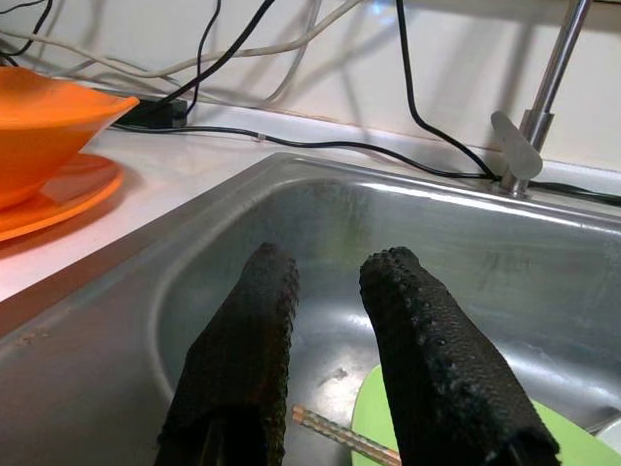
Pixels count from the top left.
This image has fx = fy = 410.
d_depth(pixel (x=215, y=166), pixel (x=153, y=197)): 10 cm
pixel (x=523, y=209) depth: 40 cm
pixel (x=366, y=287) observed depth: 10 cm
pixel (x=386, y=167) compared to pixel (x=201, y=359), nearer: Pixel (x=201, y=359)
